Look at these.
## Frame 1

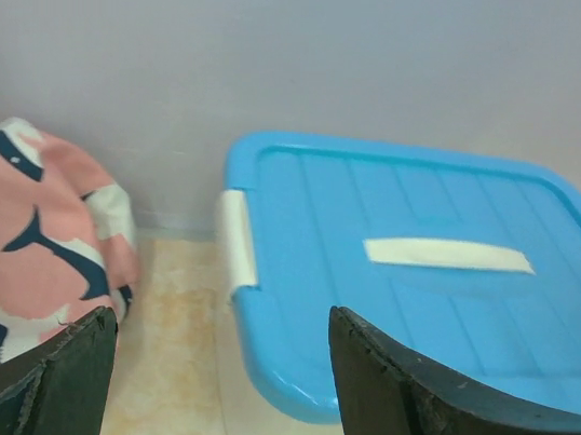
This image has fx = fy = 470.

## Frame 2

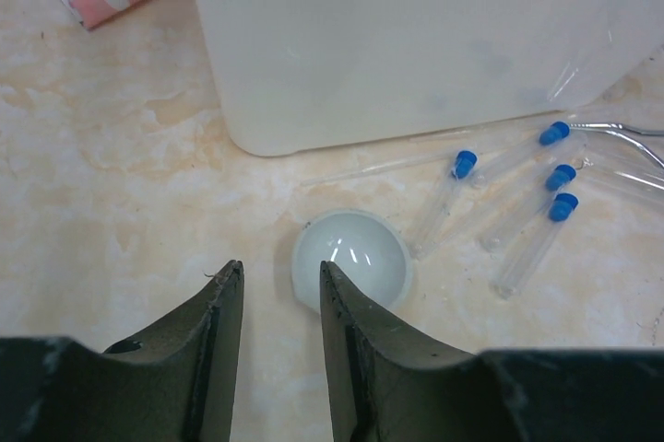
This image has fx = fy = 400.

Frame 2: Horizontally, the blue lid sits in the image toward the right.
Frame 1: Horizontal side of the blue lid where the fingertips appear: left
